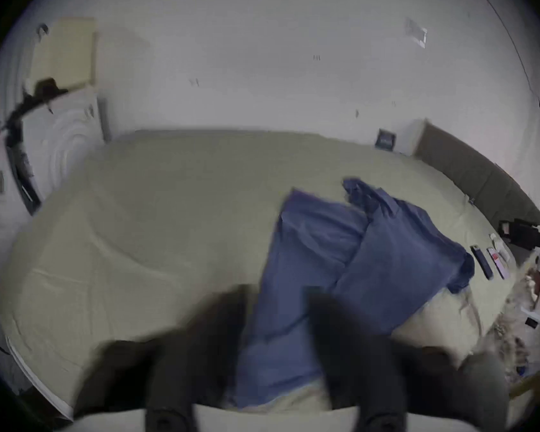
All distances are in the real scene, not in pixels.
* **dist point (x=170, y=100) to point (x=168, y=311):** 107.6 cm
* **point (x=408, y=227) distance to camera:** 34.6 cm
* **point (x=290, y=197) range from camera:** 40.4 cm
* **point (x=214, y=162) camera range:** 53.0 cm
